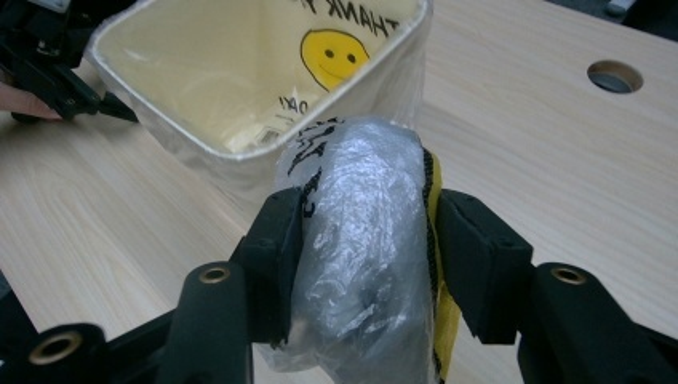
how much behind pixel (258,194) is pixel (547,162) 12.7 cm
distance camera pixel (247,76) 31.2 cm
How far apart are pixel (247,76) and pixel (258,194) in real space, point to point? 17.6 cm
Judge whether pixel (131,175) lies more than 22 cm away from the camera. yes
